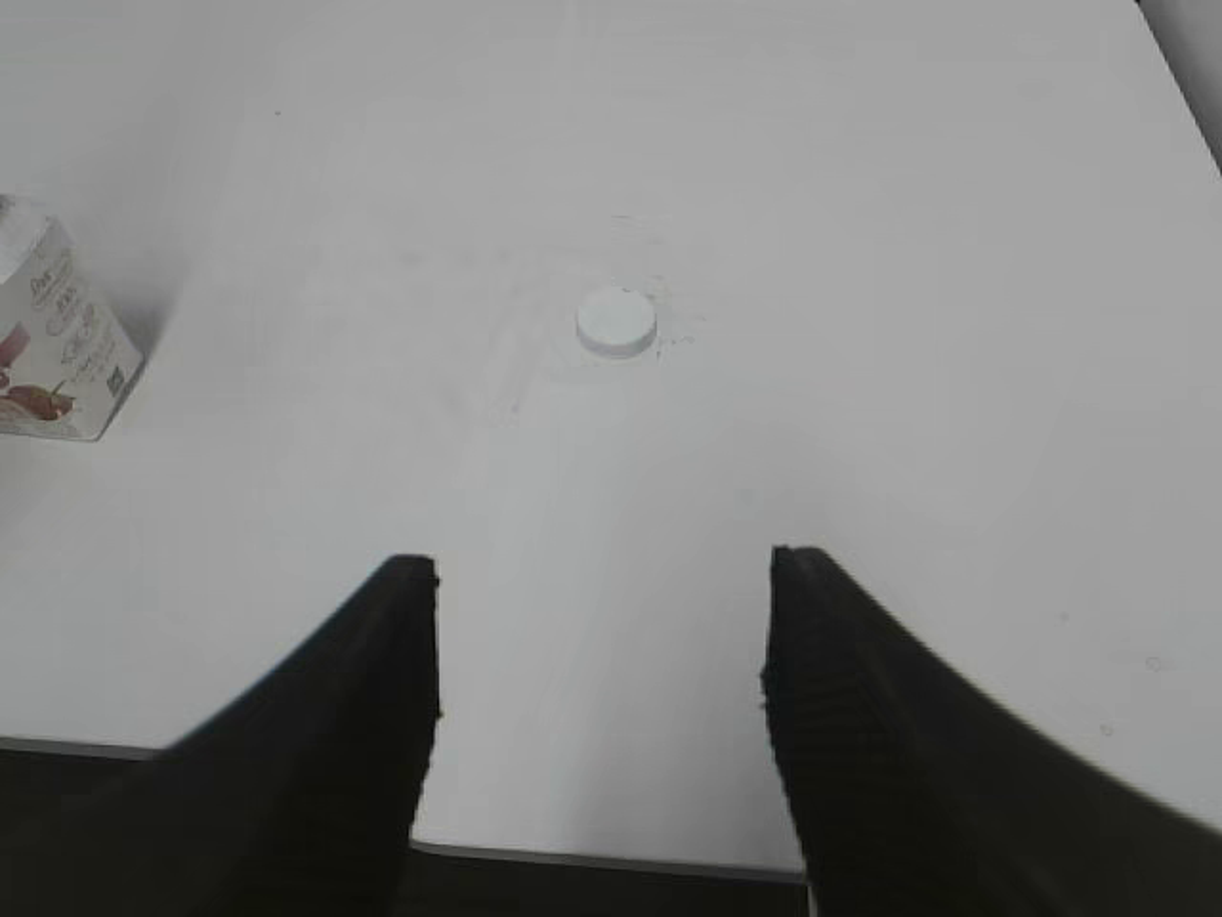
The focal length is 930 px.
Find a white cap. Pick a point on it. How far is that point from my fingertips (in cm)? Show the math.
Where the fingertips would meet: pixel (606, 619), depth ≈ 12.1 cm
White cap: pixel (617, 319), depth ≈ 45.0 cm
Ahead = object depth - fingertip depth = 45.0 - 12.1 = 32.9 cm
Right of the fingertips ≈ 0.2 cm
Down from the fingertips ≈ -7.5 cm
Distance = √(ahead² + right² + down²) = √(32.9² + 0.2² + (-7.5)²) = 33.7 cm
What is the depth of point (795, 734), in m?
0.108
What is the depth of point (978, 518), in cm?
38.9
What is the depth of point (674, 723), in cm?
33.7
